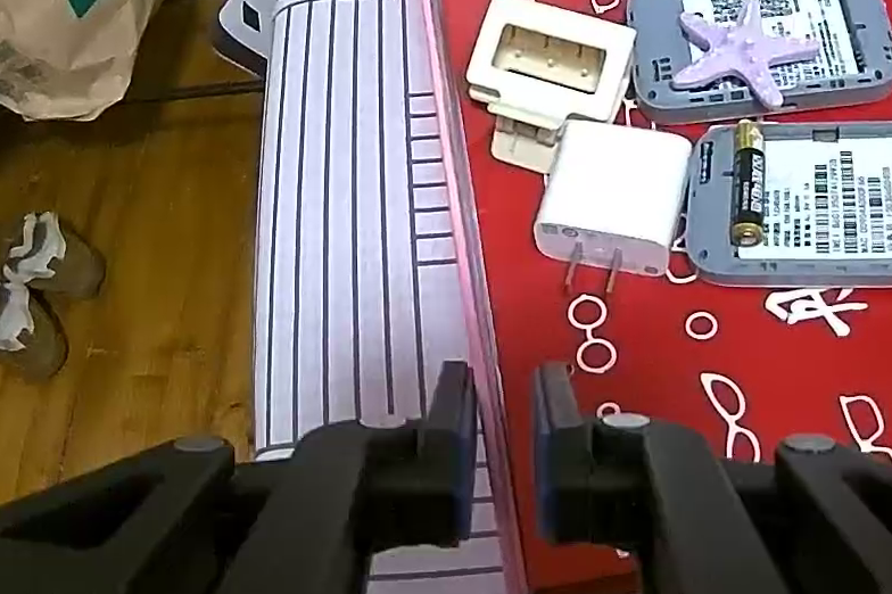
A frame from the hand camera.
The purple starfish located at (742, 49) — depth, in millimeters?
283 mm.
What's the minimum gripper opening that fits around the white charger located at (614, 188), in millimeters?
42 mm.
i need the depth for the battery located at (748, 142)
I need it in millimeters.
273 mm.
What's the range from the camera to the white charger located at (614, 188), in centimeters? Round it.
26 cm.
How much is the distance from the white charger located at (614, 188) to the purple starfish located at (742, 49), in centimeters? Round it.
7 cm.
